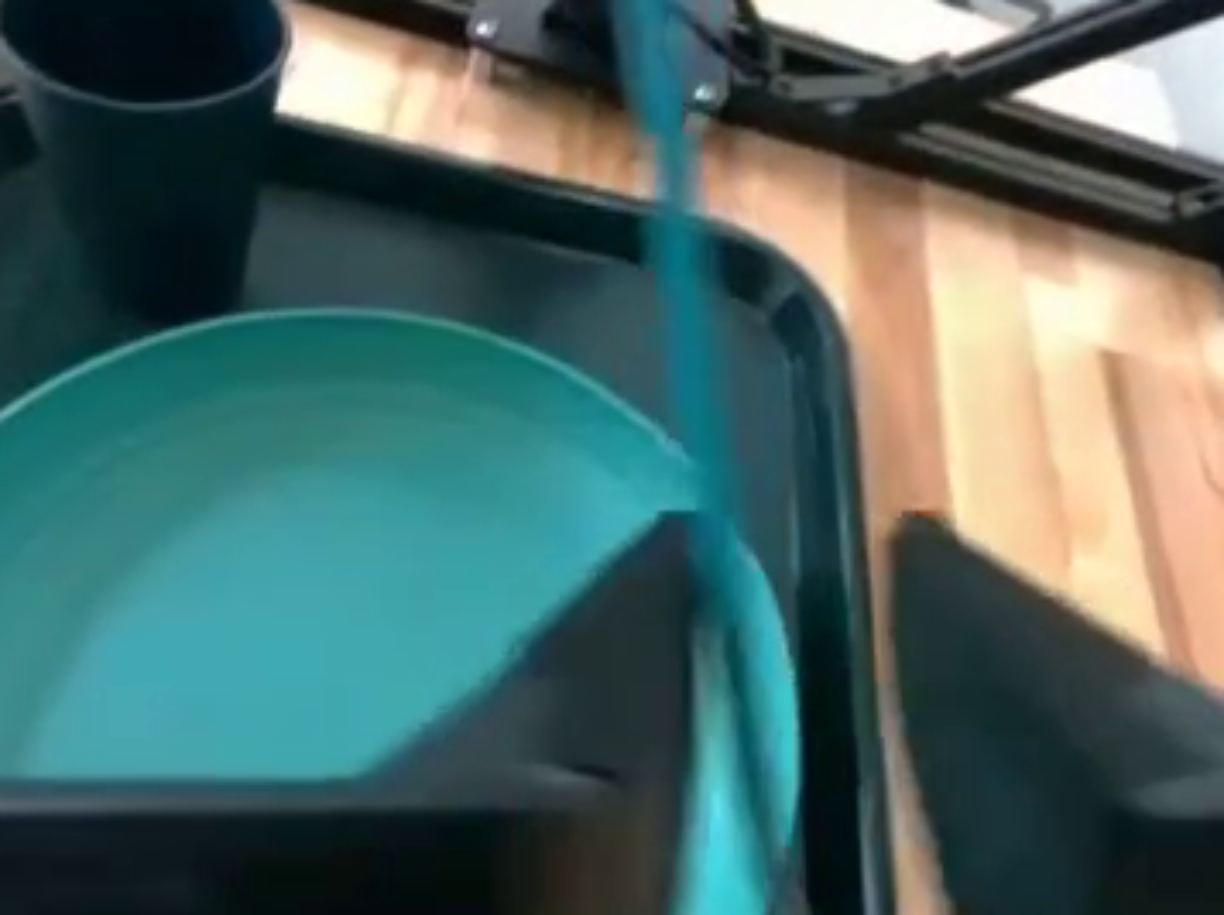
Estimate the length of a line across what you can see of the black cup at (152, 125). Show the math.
Actual size ≈ 7.0 cm
Edges: (48, 160), (279, 84)
Size in pixels = √((279 − 48)² + (160 − 84)²) = 243 px
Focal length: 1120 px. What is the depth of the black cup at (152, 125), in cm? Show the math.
Depth = focal length × actual size / size in pixels = 1120 × 7.0 / 243 = 32.3 cm
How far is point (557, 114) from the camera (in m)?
0.526
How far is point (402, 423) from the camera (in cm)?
36.2
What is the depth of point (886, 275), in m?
0.525
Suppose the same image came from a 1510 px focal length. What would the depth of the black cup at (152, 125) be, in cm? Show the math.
Depth = focal length × actual size / size in pixels = 1510 × 7.0 / 243 = 43.5 cm
